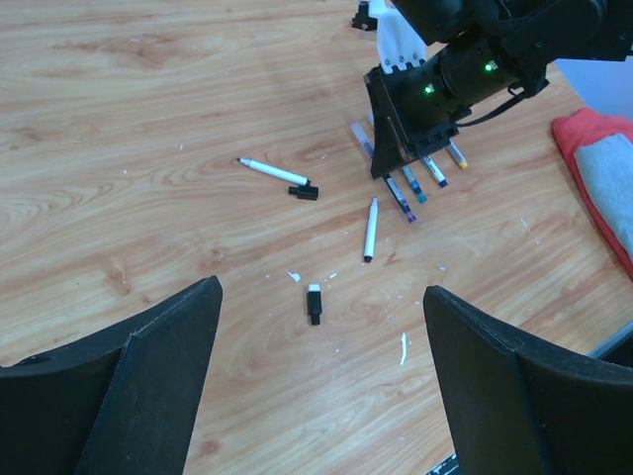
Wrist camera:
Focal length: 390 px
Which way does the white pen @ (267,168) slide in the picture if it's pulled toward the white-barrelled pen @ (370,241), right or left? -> right
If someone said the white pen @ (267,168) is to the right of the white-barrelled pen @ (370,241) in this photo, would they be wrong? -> yes
